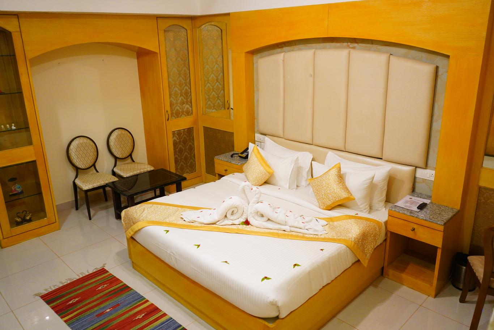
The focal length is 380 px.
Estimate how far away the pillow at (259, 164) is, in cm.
406.6
